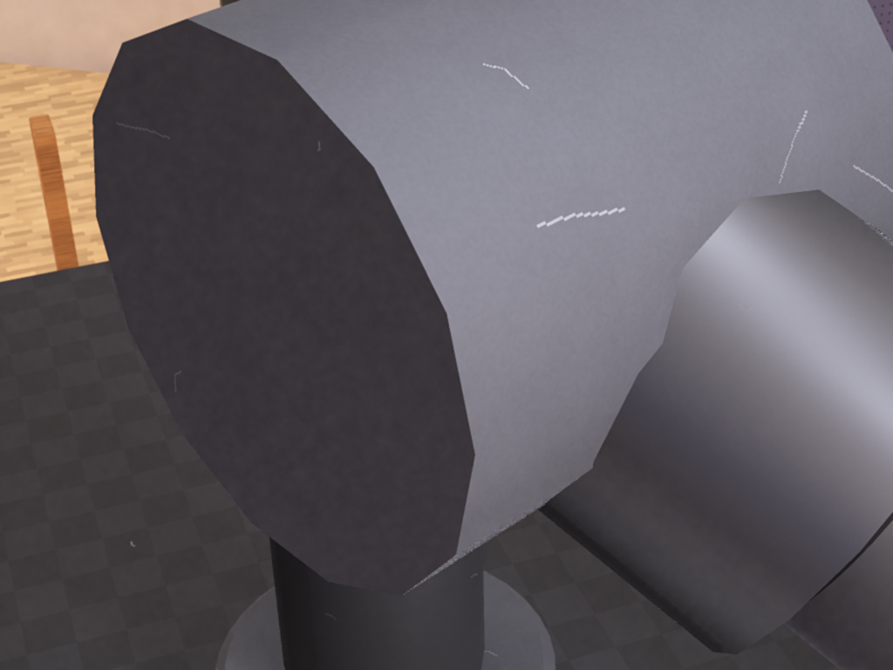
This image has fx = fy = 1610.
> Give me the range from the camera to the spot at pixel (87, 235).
Its depth is about 2.720 m.
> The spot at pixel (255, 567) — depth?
Depth: 0.634 m.
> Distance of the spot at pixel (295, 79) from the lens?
The depth is 0.199 m.
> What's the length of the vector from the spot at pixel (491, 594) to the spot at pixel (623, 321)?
Around 0.363 m.
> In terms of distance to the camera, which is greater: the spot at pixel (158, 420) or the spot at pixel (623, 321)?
the spot at pixel (158, 420)
